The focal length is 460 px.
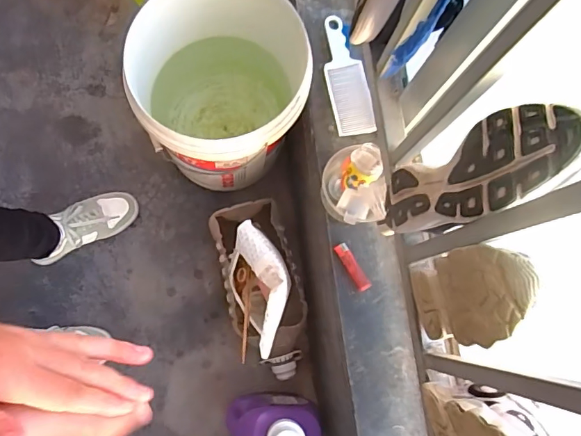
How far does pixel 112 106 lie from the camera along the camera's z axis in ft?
3.411

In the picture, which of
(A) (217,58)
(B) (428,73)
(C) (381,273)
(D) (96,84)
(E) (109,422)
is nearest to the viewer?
(E) (109,422)

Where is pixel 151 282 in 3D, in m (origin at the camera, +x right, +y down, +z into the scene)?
(-0.309, 0.143, 0.985)

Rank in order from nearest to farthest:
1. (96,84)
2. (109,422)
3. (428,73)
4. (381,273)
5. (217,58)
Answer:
1. (109,422)
2. (428,73)
3. (381,273)
4. (217,58)
5. (96,84)

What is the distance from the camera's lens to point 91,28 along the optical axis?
1075 millimetres

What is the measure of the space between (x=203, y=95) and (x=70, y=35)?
0.398m

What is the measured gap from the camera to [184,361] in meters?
0.956

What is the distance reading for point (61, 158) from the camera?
1016 mm

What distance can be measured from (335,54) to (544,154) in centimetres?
47.3

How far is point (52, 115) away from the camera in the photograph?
1.033 meters

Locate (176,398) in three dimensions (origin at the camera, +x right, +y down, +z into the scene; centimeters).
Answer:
(-24.1, 37.6, 94.2)

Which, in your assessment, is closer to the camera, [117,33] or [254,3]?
[254,3]

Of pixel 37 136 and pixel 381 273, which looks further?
pixel 37 136

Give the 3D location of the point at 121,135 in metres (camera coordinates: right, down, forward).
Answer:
(-0.395, -0.192, 1.033)

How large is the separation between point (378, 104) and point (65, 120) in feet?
2.454

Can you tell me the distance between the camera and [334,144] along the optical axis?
2.578 ft

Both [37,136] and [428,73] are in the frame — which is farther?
[37,136]

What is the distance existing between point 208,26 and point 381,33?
36.4cm

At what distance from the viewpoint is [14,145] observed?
1.006 metres

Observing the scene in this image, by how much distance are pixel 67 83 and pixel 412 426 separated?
1.003 m

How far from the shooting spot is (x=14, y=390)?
246mm

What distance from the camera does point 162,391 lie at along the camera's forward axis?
938 millimetres

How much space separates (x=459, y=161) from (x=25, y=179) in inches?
36.82
